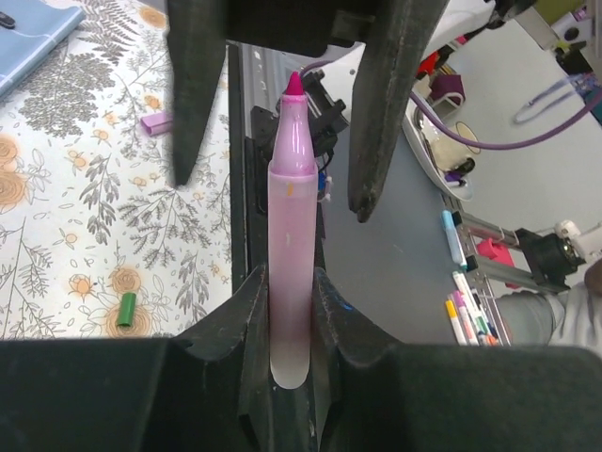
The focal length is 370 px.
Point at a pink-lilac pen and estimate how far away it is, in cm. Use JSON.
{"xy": [293, 169], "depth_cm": 9.8}
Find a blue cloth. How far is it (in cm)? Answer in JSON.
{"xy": [42, 25], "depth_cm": 42.7}
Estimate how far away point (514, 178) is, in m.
2.16
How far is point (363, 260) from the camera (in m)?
0.58
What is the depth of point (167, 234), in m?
0.41
